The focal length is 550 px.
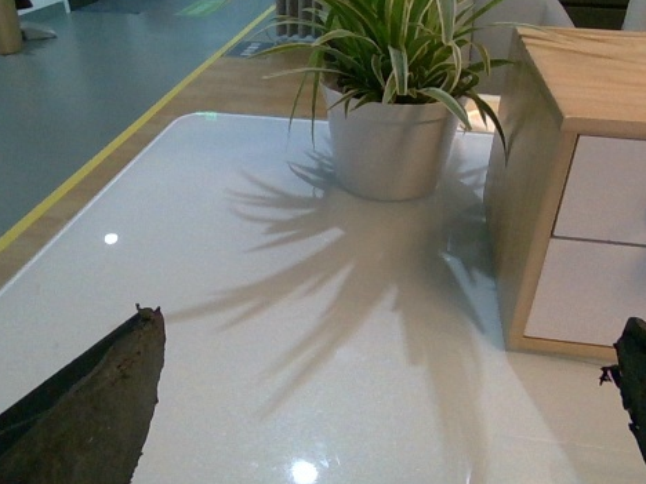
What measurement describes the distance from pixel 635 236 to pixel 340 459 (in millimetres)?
260

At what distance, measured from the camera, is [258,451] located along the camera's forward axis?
393 mm

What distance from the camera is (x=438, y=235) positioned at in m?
0.620

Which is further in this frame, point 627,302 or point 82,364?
point 627,302

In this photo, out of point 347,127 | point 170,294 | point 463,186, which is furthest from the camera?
point 463,186

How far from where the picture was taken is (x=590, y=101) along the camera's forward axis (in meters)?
0.370

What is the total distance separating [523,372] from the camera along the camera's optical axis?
0.450m

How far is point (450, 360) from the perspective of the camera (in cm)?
46.4

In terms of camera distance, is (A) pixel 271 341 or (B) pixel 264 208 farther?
(B) pixel 264 208

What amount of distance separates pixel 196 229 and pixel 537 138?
1.239 ft

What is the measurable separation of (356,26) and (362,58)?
3.5cm

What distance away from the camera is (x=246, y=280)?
55.1cm

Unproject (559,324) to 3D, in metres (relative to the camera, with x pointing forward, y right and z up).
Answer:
(0.440, 0.190, -0.066)

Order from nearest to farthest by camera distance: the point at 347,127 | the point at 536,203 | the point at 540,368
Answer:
the point at 536,203
the point at 540,368
the point at 347,127

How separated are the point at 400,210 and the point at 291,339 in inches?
9.75

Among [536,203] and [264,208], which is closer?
[536,203]

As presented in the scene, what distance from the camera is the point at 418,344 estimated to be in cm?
47.9

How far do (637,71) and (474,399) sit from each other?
0.294 m

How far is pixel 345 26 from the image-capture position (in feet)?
1.933

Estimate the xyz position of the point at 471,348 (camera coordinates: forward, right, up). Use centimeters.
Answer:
(47.4, 12.7, -9.1)

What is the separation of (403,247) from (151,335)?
1.700 feet

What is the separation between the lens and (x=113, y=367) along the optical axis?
83 mm

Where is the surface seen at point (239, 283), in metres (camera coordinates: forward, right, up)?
(0.547, -0.082, -0.040)
